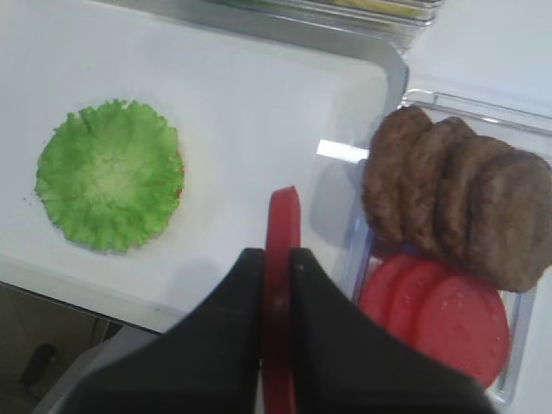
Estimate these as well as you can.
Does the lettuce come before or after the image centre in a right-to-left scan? after
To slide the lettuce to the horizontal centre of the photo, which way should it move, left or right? right
